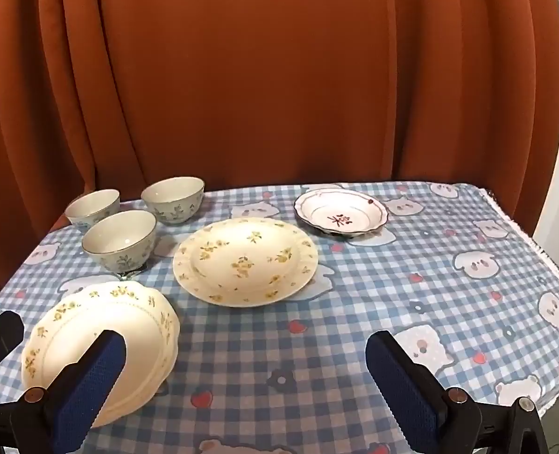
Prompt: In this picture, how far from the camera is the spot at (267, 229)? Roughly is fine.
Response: 47 cm

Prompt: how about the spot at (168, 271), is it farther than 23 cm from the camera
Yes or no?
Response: yes

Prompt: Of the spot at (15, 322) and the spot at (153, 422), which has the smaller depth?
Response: the spot at (15, 322)

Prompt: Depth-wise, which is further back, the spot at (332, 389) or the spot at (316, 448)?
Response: the spot at (332, 389)

